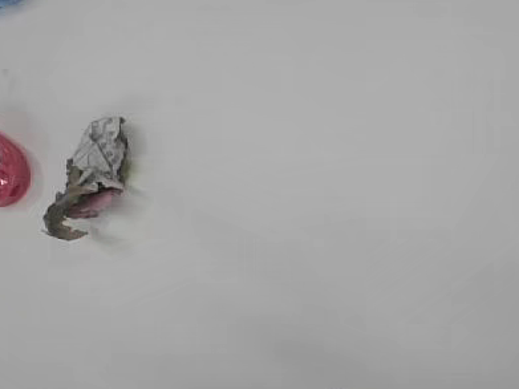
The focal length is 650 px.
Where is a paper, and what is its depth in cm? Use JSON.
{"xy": [94, 169], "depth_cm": 33.1}
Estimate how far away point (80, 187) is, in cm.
31.6
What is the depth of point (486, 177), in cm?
31.2
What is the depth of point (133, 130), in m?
0.34
